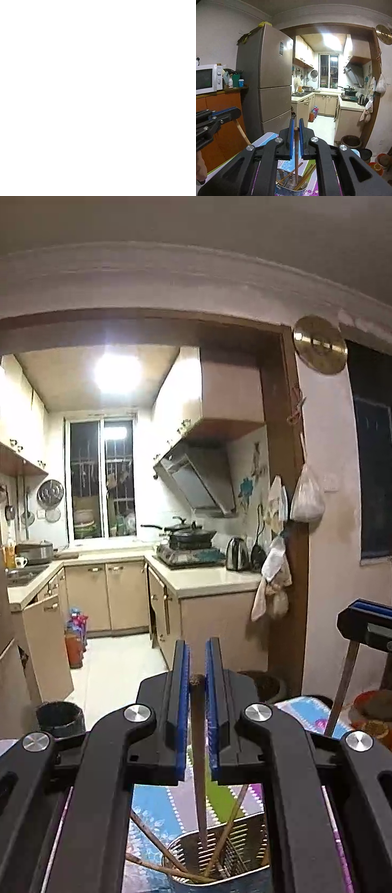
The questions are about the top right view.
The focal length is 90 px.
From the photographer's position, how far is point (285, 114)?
1249 millimetres

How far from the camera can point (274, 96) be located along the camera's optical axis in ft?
3.327

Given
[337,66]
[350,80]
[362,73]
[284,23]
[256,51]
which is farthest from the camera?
[337,66]

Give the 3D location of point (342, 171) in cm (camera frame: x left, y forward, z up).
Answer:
(-3.5, 4.4, -5.4)

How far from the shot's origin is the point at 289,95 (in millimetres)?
1291

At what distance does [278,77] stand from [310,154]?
103.4 centimetres

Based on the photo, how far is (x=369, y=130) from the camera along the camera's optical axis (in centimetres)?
101.2

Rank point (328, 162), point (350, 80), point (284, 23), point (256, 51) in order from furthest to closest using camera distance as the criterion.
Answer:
point (350, 80) > point (284, 23) > point (256, 51) > point (328, 162)

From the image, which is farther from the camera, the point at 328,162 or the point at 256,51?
the point at 256,51

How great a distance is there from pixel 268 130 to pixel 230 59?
1.083 m

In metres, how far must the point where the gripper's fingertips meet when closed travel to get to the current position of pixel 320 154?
0.072

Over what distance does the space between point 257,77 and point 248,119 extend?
55.1 centimetres

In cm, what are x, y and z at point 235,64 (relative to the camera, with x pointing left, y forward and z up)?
(85.1, 108.7, 48.9)

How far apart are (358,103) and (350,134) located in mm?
637

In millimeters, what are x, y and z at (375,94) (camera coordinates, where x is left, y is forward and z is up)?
(-1171, 938, 58)

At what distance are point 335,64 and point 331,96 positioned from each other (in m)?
1.324

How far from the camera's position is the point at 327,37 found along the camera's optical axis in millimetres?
1870

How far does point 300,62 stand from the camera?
2363 mm

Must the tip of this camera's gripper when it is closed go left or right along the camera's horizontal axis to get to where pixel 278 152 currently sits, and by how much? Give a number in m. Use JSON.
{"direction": "left", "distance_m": 0.018}

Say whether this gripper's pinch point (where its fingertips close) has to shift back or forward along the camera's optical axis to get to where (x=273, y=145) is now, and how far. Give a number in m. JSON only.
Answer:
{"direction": "back", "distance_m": 0.059}

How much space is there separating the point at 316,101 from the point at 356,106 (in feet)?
5.701

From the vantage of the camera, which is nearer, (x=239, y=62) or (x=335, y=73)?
(x=239, y=62)

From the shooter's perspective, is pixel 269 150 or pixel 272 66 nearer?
pixel 269 150

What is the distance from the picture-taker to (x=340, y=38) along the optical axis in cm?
180.0

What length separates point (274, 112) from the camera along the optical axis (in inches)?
41.23

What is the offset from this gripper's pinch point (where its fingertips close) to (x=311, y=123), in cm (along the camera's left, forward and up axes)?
(-49.9, 244.0, -68.3)

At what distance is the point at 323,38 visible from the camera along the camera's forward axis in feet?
6.494
